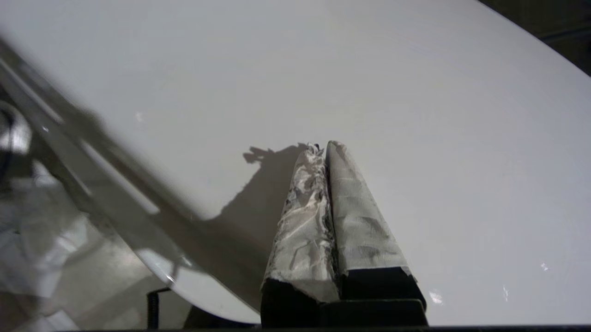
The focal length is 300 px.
What's the distance to point x=54, y=209 from the camera position? Answer in a sentence. Answer: Judging by eye, point x=54, y=209 is 61.6 cm from the camera.
What's the distance to point x=65, y=205 from the camera position? Answer in a sentence. Answer: Judging by eye, point x=65, y=205 is 63.1 cm from the camera.
What's the distance to point x=14, y=224 from the camera position? Answer in a sentence. Answer: Judging by eye, point x=14, y=224 is 57.3 cm from the camera.
What's the distance to point x=16, y=203 from the camera position? Answer in a sentence. Answer: Judging by eye, point x=16, y=203 is 58.1 cm from the camera.
What's the straight distance from point x=65, y=205 over to point x=14, y=224? Answer in a sentence. Answer: The estimated distance from point x=14, y=224 to point x=65, y=205 is 8.4 cm.
